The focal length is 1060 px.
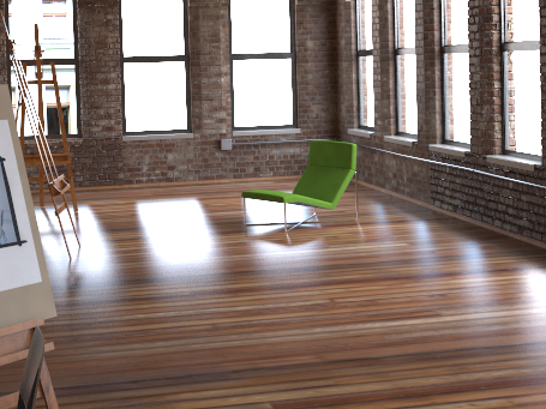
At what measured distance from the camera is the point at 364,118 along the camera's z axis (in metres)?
14.1

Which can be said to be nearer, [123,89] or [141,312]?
[141,312]

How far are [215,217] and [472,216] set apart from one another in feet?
8.79

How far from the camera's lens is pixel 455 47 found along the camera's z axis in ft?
35.8

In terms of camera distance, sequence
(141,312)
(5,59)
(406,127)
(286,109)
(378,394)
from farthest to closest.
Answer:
(286,109) → (5,59) → (406,127) → (141,312) → (378,394)

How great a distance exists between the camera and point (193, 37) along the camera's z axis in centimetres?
1419

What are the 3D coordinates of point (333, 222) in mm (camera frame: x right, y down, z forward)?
(599, 174, 10670)

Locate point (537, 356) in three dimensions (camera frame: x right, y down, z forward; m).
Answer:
(1.42, 0.81, 5.81)

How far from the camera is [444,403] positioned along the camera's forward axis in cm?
509

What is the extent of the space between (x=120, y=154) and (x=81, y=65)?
128 centimetres

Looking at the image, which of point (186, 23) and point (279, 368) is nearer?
point (279, 368)

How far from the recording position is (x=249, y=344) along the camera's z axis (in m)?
6.22

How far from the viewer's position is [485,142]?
32.9ft

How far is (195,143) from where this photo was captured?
14.3 meters

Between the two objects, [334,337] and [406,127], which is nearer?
[334,337]

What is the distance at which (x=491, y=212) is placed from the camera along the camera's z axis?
9966 mm

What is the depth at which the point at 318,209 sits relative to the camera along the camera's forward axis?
11.6 m

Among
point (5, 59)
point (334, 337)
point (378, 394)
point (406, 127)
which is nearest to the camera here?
point (378, 394)

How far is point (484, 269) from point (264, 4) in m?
7.31

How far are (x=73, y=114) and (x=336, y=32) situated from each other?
147 inches

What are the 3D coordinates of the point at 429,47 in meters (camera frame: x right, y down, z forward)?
(1.68, -1.69, 11.31)

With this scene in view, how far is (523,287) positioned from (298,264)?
188cm

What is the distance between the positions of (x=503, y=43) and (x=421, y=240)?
2016 mm
